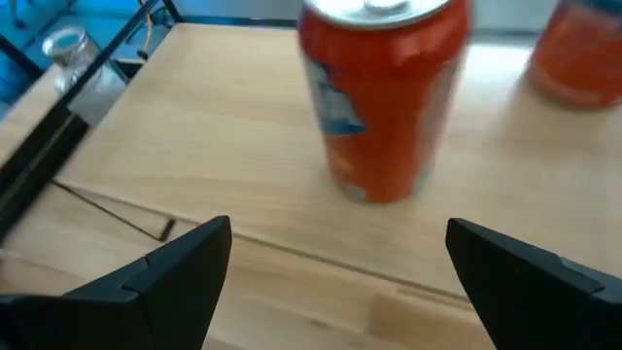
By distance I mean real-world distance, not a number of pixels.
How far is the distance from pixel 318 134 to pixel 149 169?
0.131 meters

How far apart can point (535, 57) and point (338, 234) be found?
0.174m

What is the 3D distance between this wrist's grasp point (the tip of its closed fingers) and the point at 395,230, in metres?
0.086

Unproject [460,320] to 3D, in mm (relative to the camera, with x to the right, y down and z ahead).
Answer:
(111, 113, 243)

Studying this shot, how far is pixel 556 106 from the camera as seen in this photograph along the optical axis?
0.689ft

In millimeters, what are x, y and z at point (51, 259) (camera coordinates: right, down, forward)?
(-329, 104, 385)

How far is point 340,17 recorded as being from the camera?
10.2 cm

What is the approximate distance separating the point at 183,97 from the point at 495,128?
0.246m

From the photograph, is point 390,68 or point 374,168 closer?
point 390,68

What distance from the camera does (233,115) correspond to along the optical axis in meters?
0.253

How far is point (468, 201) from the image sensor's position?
7.40 inches

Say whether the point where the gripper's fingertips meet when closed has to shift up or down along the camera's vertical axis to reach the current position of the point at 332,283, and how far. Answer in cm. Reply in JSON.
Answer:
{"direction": "down", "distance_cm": 7.7}

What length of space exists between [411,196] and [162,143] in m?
0.193

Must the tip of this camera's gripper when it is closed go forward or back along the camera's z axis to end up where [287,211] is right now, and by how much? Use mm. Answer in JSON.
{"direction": "forward", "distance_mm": 95}

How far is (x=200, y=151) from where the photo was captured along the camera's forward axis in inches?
9.45

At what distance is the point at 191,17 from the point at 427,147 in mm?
303

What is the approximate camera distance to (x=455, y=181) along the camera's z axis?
7.71 inches

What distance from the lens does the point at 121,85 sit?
0.382 m

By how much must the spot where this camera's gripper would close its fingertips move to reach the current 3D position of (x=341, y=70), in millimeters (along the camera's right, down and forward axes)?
(-2, -55, 1)

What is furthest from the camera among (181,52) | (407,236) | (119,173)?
(181,52)

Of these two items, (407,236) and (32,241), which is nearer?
(407,236)

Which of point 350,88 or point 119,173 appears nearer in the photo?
point 350,88

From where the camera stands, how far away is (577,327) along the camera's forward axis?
60mm

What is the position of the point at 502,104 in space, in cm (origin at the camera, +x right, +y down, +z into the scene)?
(12.9, -4.9, 21.8)

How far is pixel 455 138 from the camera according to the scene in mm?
211

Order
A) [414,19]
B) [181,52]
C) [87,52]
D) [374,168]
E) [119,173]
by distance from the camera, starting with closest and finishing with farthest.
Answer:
1. [414,19]
2. [374,168]
3. [119,173]
4. [181,52]
5. [87,52]

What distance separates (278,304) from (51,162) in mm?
410
